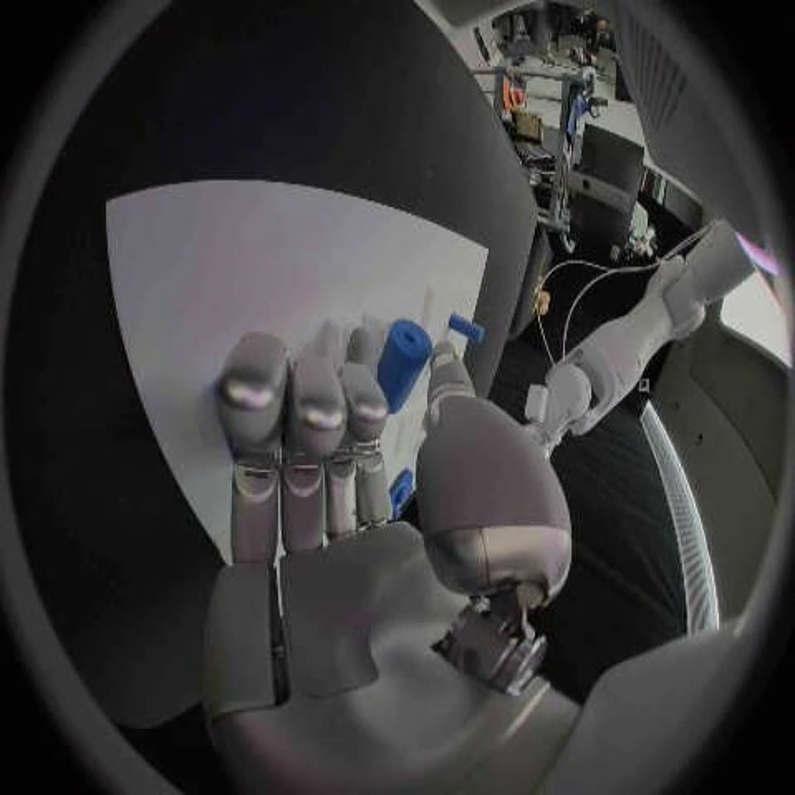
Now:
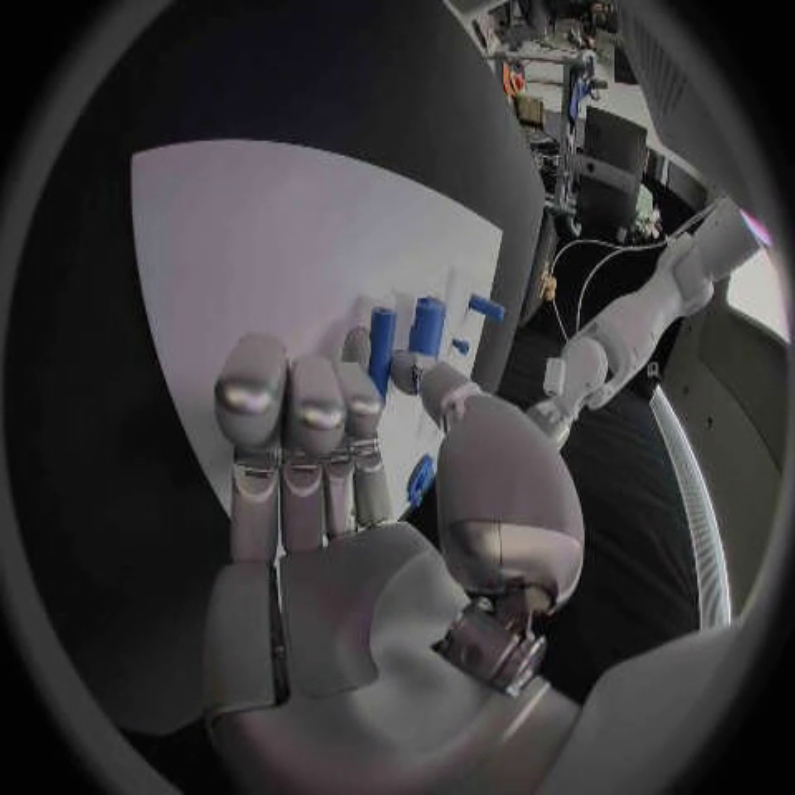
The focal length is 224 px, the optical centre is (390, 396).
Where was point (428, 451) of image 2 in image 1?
[407, 465]
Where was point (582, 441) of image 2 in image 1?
[567, 457]
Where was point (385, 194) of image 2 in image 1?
[359, 218]
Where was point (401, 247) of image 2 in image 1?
[376, 270]
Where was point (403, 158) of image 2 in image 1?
[380, 180]
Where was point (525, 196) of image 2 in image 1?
[515, 214]
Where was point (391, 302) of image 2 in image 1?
[365, 323]
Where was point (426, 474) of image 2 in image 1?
[405, 488]
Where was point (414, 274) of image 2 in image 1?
[390, 296]
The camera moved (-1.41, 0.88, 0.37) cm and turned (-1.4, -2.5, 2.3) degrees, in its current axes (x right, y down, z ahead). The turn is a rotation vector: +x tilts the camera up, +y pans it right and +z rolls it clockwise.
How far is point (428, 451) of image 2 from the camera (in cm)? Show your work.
Match in image 1: (407, 465)
Lens distortion: too large to triangulate
Estimated depth ≈ 34.8 cm
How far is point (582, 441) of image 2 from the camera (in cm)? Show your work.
Match in image 1: (567, 457)
Lens distortion: too large to triangulate
Estimated depth ≈ 127.0 cm
